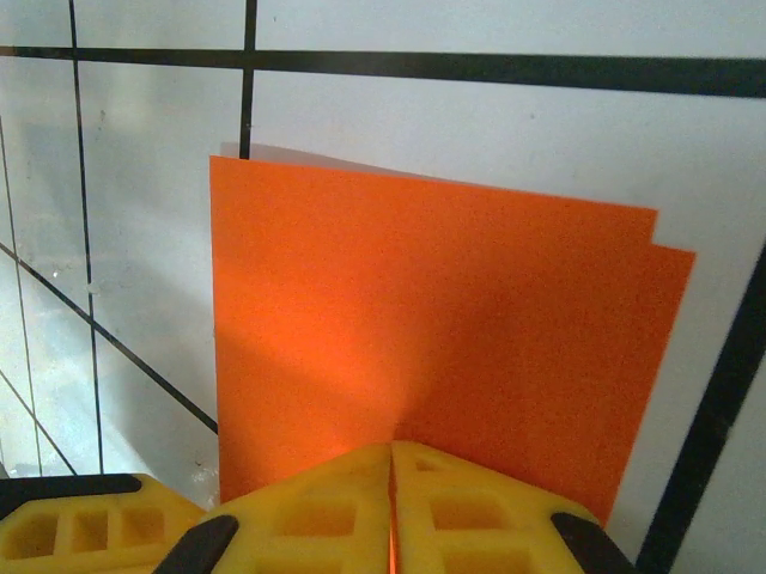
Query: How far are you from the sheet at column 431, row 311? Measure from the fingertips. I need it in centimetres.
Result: approx 3.4 cm
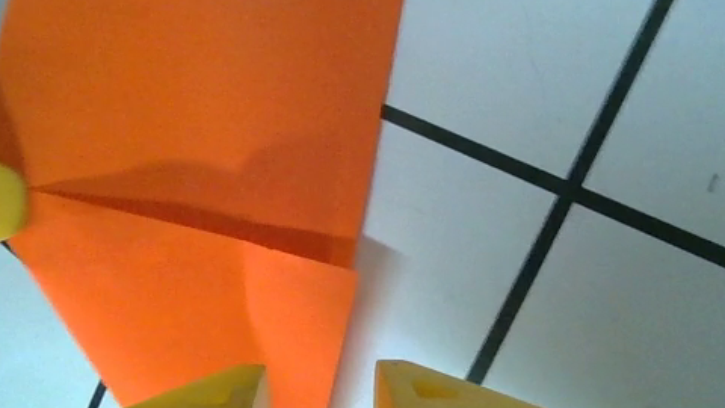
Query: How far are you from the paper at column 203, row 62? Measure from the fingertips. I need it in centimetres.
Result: approx 11.5 cm
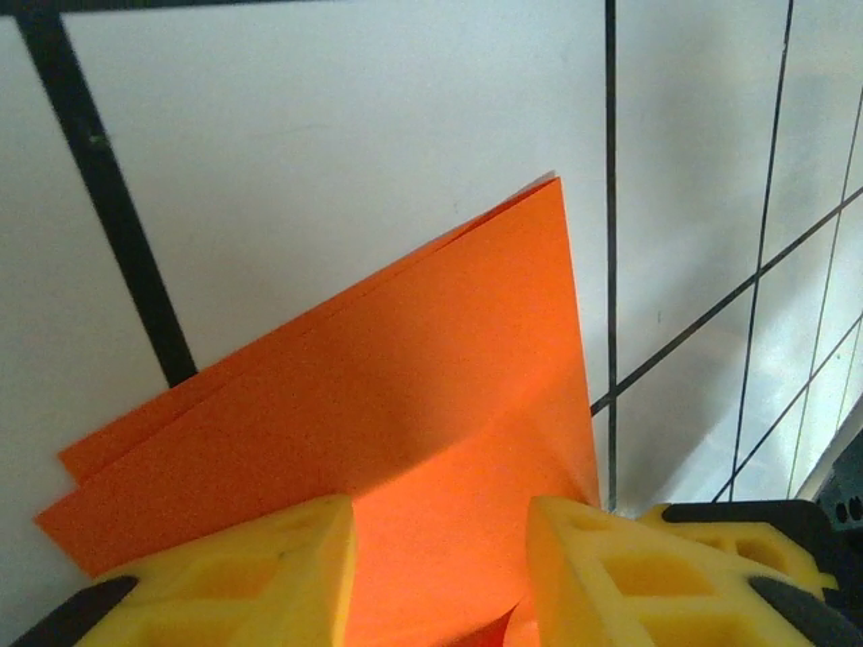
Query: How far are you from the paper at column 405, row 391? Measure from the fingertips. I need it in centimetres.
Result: approx 2.3 cm
